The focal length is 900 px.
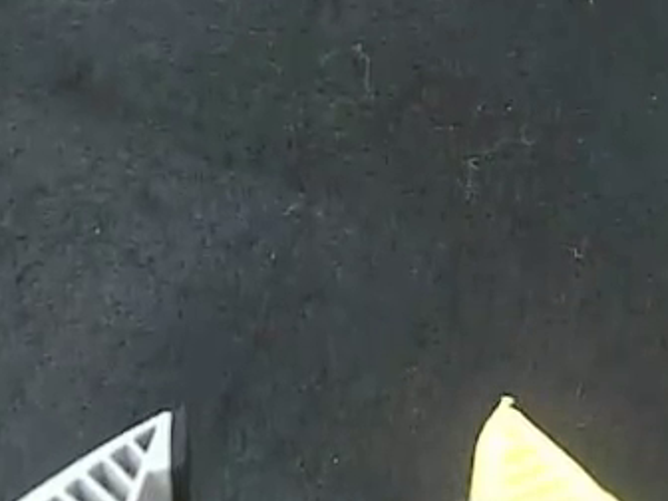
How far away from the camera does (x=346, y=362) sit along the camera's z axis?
200 millimetres

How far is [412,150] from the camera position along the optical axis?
227mm

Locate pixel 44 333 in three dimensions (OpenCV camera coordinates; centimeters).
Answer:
(-6.3, 1.8, 19.3)

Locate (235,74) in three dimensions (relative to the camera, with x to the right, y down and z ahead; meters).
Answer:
(-0.025, -0.045, 0.231)

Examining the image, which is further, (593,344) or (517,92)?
(517,92)

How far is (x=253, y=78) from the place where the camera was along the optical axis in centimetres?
23.1

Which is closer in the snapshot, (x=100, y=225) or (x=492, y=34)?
(x=100, y=225)

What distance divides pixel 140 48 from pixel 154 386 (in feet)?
0.299

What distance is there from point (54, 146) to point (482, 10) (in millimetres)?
119

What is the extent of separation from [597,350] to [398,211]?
0.054m

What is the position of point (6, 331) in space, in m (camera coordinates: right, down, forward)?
(-0.072, 0.018, 0.192)

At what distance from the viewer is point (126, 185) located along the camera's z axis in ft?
0.694

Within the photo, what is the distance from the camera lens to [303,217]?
214 millimetres

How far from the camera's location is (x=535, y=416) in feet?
0.661

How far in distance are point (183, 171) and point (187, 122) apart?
14mm

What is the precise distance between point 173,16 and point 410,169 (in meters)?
0.074

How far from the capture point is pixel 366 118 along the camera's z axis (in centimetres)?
23.0

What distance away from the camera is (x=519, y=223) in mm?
222

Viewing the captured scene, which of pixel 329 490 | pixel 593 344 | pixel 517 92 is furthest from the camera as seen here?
pixel 517 92

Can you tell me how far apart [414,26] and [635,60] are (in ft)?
0.190

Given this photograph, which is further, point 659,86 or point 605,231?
point 659,86

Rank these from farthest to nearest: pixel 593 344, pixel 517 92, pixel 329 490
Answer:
pixel 517 92
pixel 593 344
pixel 329 490

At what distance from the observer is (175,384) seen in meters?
0.192
